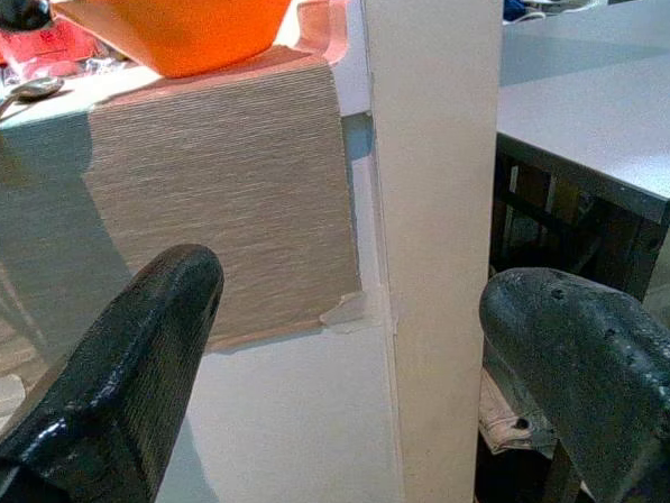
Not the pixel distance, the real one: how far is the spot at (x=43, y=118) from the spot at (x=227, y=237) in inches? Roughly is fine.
5

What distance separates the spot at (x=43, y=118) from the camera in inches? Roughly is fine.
10

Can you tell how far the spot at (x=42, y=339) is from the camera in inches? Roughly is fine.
13

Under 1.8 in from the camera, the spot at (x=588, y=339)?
no

